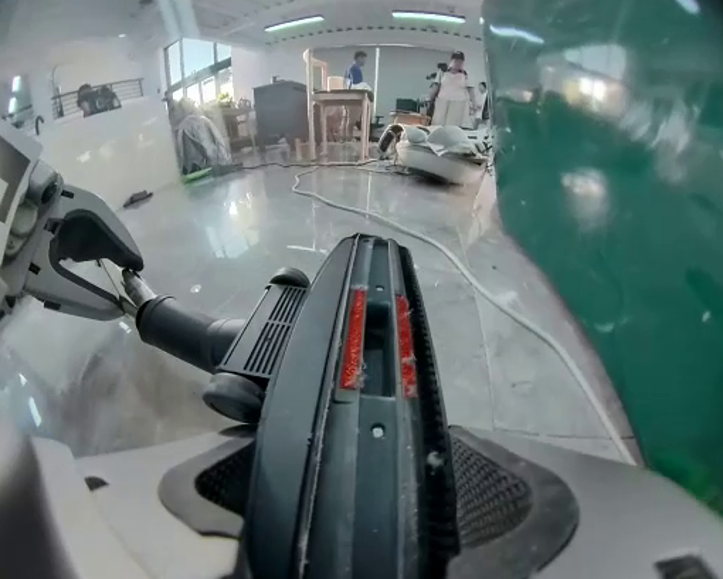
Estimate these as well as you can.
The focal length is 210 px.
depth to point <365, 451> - 7 cm
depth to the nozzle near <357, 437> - 7 cm
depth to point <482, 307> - 24 cm
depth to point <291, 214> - 45 cm
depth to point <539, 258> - 33 cm
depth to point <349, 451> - 7 cm
